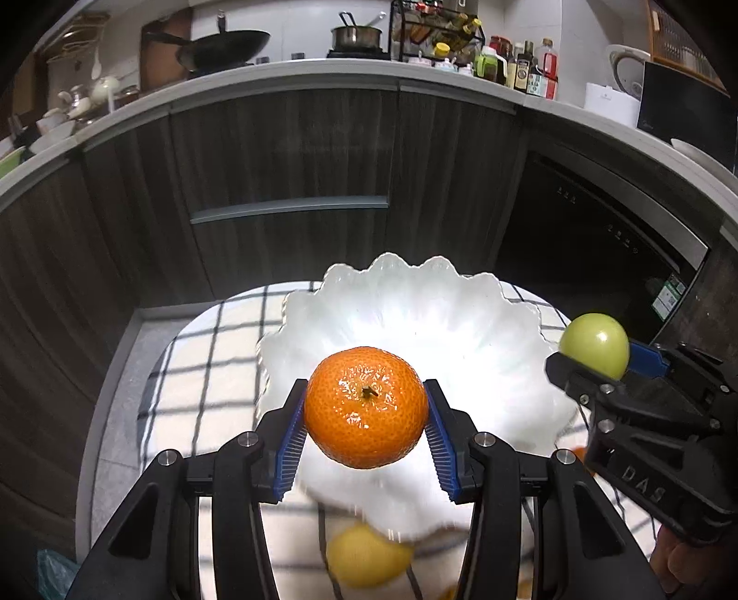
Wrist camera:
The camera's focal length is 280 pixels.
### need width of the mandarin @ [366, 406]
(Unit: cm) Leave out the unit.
4.5

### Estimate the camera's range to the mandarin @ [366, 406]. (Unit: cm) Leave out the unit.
8.7

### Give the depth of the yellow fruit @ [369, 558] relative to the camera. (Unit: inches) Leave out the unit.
5.0

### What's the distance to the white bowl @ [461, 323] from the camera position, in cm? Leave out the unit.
32.0

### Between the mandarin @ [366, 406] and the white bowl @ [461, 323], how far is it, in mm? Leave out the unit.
259

